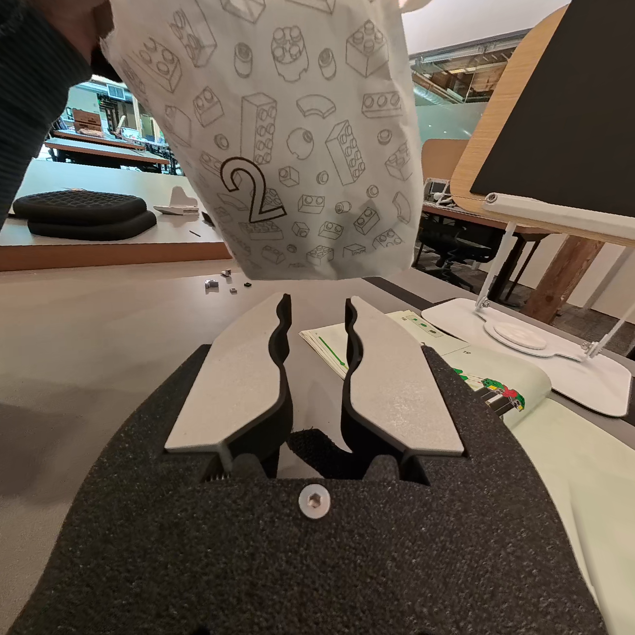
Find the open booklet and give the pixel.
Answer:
(515, 429)

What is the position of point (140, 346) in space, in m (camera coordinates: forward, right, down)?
(0.243, -0.162, 0.026)

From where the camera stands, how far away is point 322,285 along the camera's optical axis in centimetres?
44.2

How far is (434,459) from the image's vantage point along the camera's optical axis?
0.199ft

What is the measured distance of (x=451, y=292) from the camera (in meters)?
0.508

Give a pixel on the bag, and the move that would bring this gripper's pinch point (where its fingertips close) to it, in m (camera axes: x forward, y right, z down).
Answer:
[292, 137], offset (-0.030, -0.011, -0.067)

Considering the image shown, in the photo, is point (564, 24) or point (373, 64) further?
point (564, 24)

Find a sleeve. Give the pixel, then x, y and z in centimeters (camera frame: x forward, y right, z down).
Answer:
(31,103), at (14.7, -15.8, -11.8)

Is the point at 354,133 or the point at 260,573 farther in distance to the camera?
the point at 354,133

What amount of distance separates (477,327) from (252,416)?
400 mm

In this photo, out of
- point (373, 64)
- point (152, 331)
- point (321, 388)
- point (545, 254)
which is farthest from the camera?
point (545, 254)

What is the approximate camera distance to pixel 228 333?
9.8 centimetres

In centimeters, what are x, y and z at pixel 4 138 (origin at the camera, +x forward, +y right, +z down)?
(14.6, -17.2, -9.8)

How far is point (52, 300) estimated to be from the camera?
0.284 metres

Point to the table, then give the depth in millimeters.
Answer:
(103, 343), 238 millimeters

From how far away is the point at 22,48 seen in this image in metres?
0.132

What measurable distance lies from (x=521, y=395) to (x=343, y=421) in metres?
0.237

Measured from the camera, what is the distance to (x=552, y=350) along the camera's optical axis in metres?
0.345

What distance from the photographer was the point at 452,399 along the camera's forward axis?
0.074m

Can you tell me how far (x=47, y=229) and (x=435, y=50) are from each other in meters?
4.917

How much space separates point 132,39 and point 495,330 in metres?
0.432
